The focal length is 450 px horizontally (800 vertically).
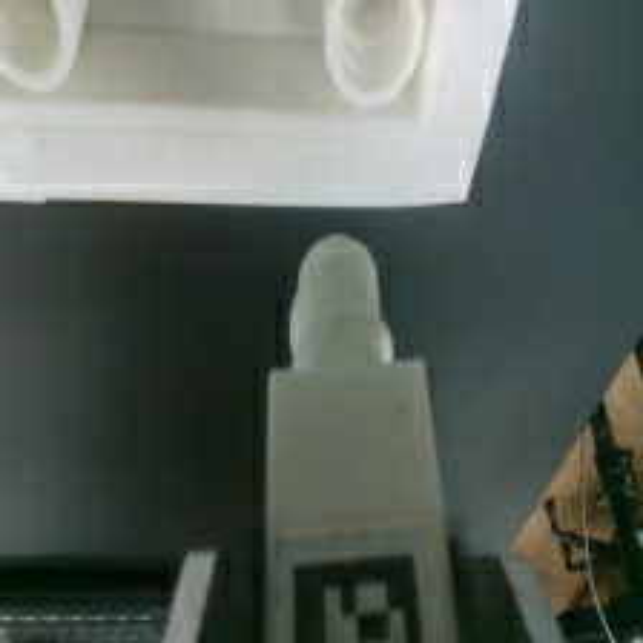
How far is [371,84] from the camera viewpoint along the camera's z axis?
0.161 meters

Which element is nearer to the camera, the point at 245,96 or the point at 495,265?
the point at 245,96

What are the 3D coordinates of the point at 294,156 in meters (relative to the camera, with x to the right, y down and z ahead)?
(-0.012, -0.035, 0.176)

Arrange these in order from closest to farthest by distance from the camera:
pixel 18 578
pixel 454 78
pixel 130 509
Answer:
1. pixel 454 78
2. pixel 130 509
3. pixel 18 578

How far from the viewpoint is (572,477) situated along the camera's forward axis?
204.5 cm

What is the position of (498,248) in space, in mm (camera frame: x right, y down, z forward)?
(95, -21, 252)

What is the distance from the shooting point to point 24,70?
5.89 inches

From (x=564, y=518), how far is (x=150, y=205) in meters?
2.459

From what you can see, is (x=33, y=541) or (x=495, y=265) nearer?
(x=495, y=265)

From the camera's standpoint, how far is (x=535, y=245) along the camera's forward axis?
0.252m

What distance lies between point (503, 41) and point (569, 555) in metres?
2.662

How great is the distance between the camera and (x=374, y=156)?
0.178m

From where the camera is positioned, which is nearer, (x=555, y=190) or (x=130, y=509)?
(x=555, y=190)

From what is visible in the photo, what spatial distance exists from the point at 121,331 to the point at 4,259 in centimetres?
6.2

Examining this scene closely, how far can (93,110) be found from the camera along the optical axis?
16.2 centimetres

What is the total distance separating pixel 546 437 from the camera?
1.186ft

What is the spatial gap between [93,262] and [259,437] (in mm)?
140

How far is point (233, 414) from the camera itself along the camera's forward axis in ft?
1.060

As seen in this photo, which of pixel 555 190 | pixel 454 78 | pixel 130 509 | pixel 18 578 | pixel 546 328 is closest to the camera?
pixel 454 78

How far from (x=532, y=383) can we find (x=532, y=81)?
0.158 m

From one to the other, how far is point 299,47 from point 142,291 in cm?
13.1

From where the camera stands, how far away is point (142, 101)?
16.3 cm

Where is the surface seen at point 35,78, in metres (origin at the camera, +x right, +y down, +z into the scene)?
(-0.097, -0.045, 0.151)
